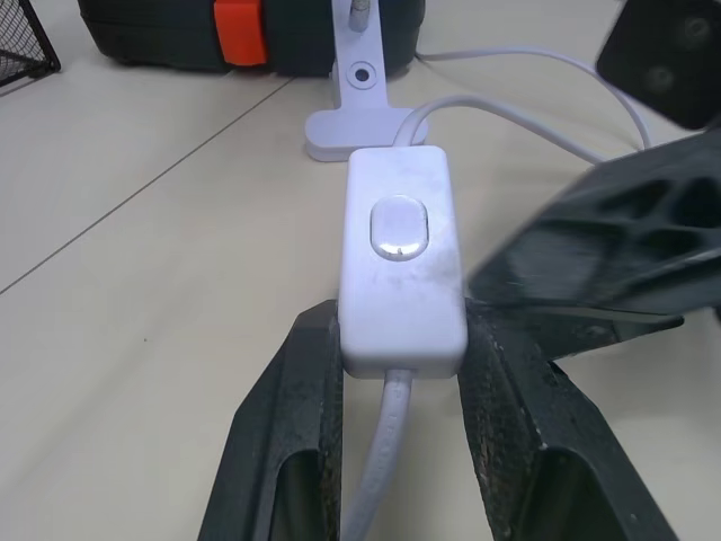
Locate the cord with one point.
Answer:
[377,475]

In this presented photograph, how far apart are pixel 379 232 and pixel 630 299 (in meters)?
0.05

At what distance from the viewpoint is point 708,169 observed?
8.0cm

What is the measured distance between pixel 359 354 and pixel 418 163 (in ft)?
0.15

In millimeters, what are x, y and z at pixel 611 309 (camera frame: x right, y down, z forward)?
(47, 7, 83)

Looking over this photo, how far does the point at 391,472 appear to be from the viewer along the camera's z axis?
3.13 inches

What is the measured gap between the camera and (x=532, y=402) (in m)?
0.06

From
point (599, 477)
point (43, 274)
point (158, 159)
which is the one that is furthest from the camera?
point (158, 159)

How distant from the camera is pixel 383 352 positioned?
80 mm

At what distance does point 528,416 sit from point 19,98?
38.5 cm

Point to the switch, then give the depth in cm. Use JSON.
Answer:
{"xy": [400, 254], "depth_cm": 8.9}

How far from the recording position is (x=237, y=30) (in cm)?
29.4

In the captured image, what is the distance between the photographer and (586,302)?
0.276ft

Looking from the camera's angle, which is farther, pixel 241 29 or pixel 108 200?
pixel 241 29

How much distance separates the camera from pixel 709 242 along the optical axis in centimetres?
7.6

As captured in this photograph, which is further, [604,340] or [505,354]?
[604,340]

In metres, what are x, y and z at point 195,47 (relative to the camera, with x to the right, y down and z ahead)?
(-0.115, -0.157, 0.308)

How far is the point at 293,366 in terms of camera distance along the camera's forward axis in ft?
0.23

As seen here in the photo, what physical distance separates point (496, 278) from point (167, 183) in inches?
8.19
